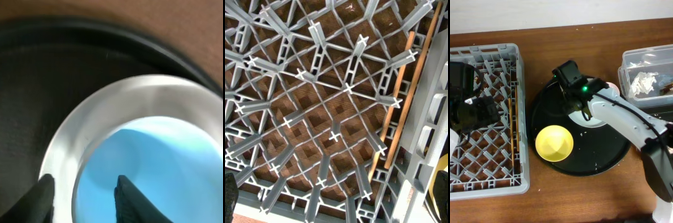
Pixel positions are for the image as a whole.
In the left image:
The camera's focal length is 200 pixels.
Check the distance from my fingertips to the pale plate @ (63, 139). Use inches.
That's about 2.2 inches.

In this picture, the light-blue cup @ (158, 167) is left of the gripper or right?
Confirmed: right.

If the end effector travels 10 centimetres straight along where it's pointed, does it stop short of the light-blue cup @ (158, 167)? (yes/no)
no

